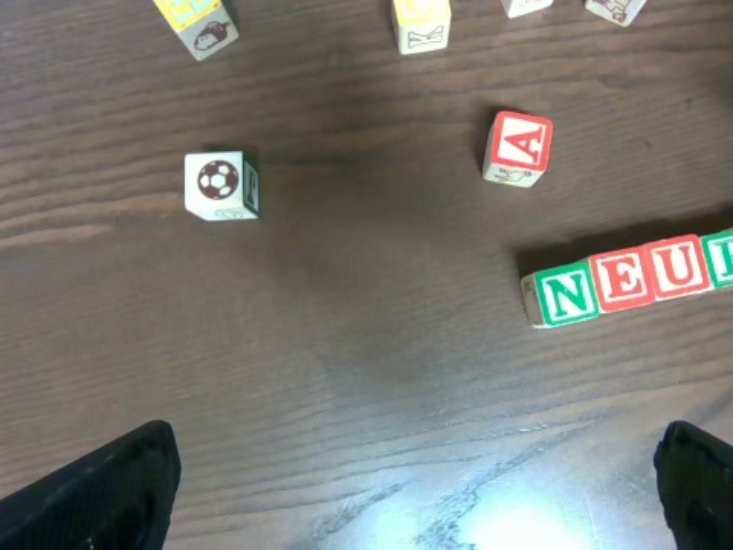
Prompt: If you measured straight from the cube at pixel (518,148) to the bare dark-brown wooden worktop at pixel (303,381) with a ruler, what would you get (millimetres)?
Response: 171 mm.

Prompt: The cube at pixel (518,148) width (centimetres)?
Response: 3.3 cm.

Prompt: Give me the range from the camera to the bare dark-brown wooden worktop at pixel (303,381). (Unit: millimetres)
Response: 275 mm.

